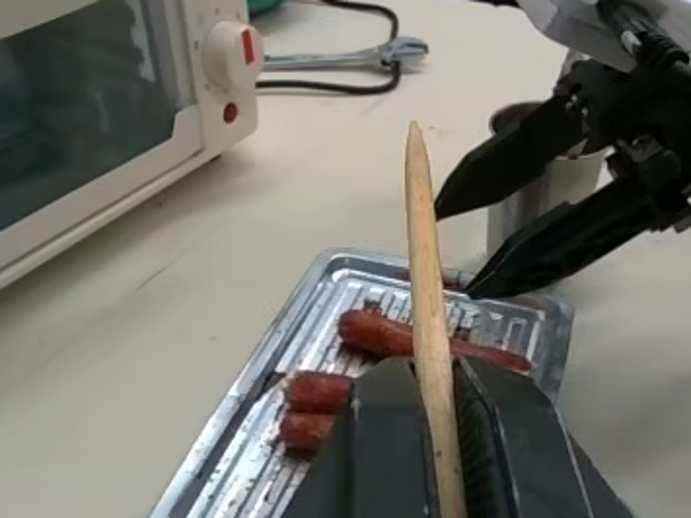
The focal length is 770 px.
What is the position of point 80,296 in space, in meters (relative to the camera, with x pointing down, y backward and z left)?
(0.021, -0.404, 0.139)

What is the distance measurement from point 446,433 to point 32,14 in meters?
0.283

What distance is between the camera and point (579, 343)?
36.6cm

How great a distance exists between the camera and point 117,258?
43.2 centimetres

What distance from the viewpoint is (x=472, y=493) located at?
0.074 meters

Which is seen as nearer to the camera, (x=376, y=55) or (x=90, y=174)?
(x=90, y=174)

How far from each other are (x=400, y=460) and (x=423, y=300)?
0.139ft

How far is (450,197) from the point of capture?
0.349 metres

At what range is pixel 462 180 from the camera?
1.123ft

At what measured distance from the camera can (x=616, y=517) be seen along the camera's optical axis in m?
0.064

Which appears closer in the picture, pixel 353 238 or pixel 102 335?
pixel 102 335

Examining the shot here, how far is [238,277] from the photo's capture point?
42.0 cm

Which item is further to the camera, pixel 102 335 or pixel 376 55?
pixel 376 55

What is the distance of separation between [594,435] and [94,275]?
0.891 ft

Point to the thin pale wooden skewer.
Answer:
(427, 370)

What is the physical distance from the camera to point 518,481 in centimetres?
6.6

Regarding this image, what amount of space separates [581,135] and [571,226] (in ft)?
0.121

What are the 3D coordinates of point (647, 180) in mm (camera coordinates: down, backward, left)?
(-29, -280, -111)
